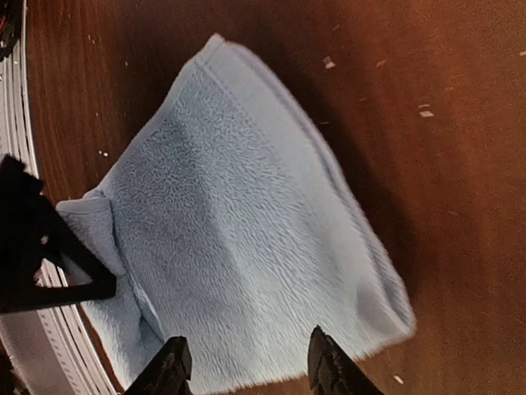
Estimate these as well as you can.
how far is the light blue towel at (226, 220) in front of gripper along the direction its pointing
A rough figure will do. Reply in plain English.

It's 0.07 metres.

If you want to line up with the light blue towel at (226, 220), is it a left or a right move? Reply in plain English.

Hmm, left.

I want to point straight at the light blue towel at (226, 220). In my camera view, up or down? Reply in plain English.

The answer is up.

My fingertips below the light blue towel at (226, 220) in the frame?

Yes.

